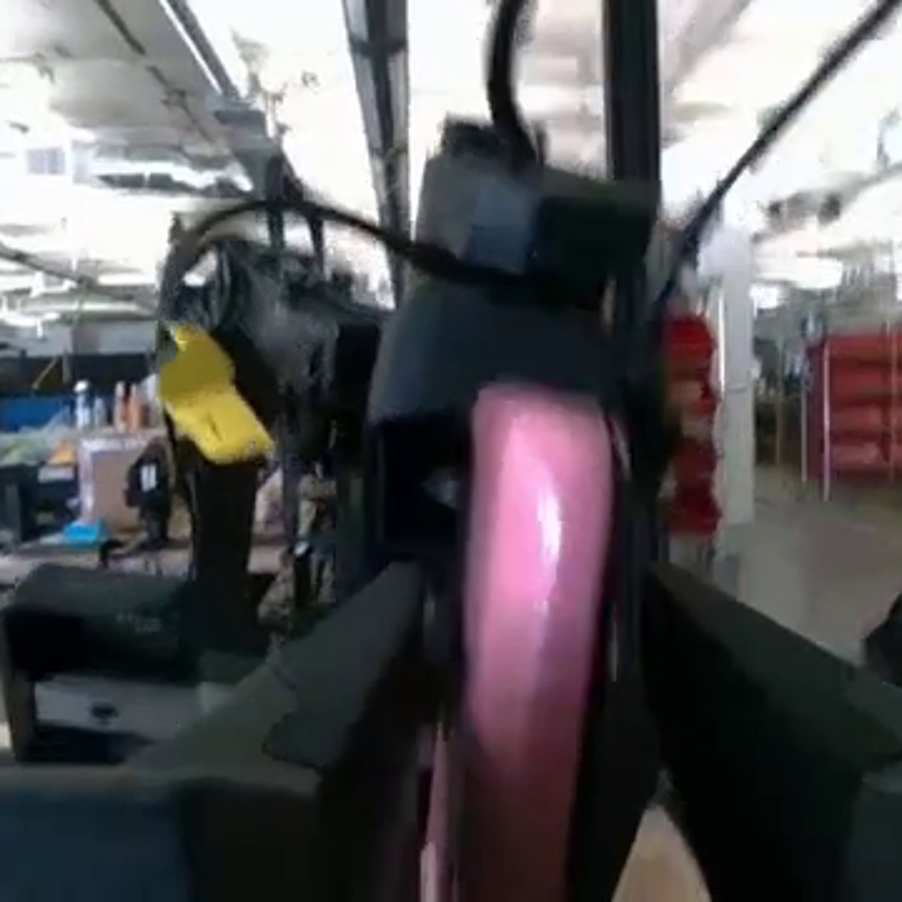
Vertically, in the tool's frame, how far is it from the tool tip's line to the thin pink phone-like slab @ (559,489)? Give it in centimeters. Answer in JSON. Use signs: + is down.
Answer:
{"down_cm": -2.1}
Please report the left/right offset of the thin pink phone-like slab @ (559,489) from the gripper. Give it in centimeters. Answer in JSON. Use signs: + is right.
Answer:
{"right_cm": 0.1}
